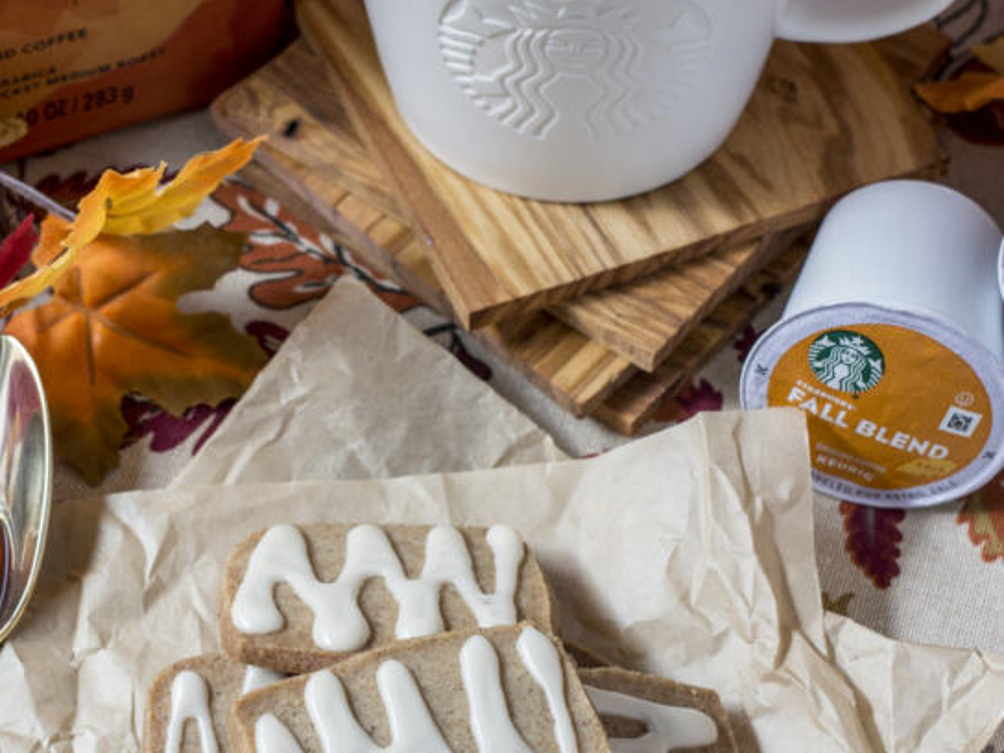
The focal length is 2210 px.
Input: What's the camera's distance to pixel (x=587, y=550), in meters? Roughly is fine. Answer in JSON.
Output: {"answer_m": 0.42}
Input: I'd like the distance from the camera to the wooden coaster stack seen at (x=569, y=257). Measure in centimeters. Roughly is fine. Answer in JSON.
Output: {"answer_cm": 44}
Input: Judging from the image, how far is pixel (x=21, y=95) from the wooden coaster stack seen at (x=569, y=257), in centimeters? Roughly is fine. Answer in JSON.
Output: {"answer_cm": 12}
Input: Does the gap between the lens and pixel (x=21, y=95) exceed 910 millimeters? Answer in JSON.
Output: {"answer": false}
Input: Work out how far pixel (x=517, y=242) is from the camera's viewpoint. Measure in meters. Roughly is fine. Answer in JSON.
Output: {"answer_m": 0.44}
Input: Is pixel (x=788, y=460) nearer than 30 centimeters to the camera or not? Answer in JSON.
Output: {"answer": false}
